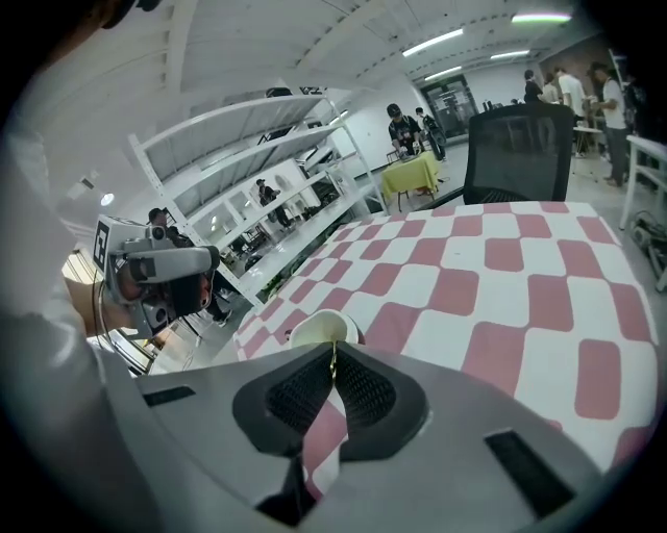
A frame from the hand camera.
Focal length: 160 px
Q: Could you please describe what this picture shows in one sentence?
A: A wide-angle view from a gripper shows its dark jaws in front of a table with a checkered cloth and a pale cup, with a mesh-backed chair, white shelves and several people in the room beyond.
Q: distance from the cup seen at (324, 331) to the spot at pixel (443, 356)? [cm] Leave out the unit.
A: 16.5
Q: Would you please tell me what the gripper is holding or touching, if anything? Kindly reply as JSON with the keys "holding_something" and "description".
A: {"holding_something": true, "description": "a small, thin gold-coloured object between the tips of the jaws"}
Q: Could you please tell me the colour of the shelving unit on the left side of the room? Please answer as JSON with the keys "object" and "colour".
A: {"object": "shelving unit", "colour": "white"}
